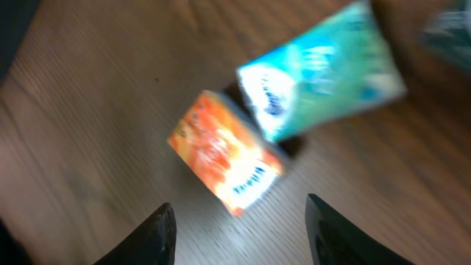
Operator: Would you say the orange snack packet located at x=229, y=157 is wider than 3 cm? Write 1 for yes and 0 for no.
Robot: 1
